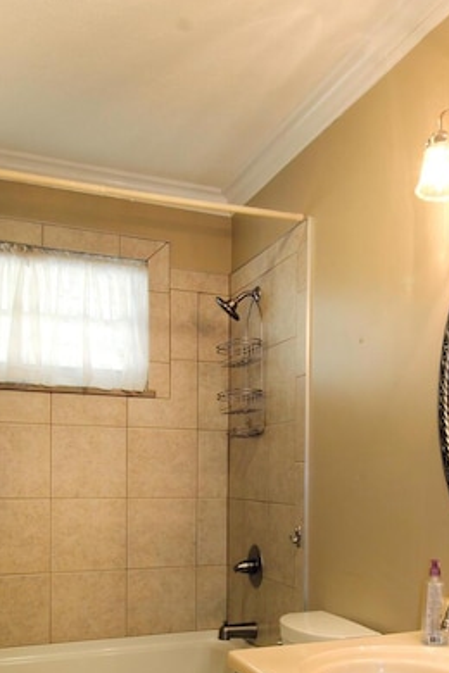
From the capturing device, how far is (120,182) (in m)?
3.62

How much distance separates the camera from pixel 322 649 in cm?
162

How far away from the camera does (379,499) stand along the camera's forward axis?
2198mm

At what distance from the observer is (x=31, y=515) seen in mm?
3343

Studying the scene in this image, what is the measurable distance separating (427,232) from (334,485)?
0.88m

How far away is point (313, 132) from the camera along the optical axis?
9.38 ft

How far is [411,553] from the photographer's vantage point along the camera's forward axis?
1998 mm

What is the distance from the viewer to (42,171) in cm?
352

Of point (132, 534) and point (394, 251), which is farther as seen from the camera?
point (132, 534)

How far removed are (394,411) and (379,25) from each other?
105 cm

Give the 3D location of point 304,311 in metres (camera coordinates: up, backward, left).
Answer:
(0.08, -2.84, -0.29)

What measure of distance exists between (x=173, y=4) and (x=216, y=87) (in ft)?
1.50

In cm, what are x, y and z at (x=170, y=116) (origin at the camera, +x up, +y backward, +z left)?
(75, -302, 17)

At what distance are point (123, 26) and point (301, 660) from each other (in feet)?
6.02

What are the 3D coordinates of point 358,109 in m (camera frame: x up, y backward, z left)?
(0.68, -2.56, -0.43)

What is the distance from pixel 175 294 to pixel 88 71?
1.16 m

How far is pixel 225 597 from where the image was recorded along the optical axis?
3529 millimetres

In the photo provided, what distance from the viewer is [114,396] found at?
3.53 m

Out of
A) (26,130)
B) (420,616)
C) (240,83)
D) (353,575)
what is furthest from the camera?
(26,130)

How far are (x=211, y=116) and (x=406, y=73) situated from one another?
2.96 feet

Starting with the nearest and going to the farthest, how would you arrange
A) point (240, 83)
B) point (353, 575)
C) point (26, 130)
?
point (353, 575), point (240, 83), point (26, 130)

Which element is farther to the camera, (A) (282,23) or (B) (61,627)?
(B) (61,627)

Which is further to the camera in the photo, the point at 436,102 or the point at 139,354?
the point at 139,354
